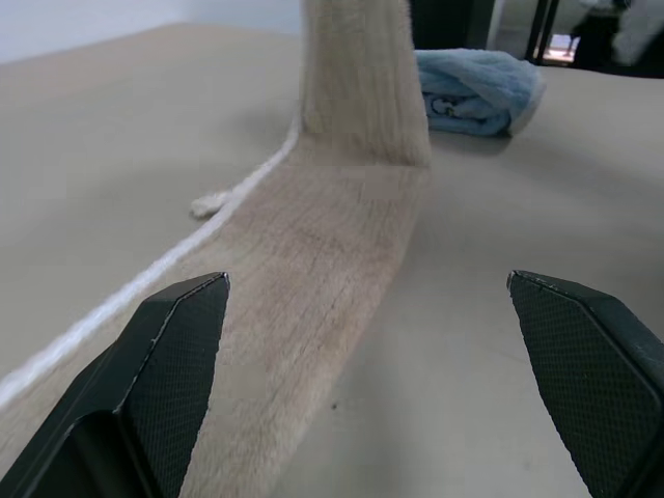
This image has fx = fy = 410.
What is the depth value of the spot at pixel column 561, row 303? In centimetres, please.
It's 8.0 cm away.
Say which is nearer to the lens: the spot at pixel column 434, row 410 or the spot at pixel column 323, row 180.
The spot at pixel column 434, row 410 is closest.
Report the point-to-point distance between the light-blue cloth seen at column 477, row 91 and the spot at pixel column 426, row 252. In centimetres, please.
~19.0 cm
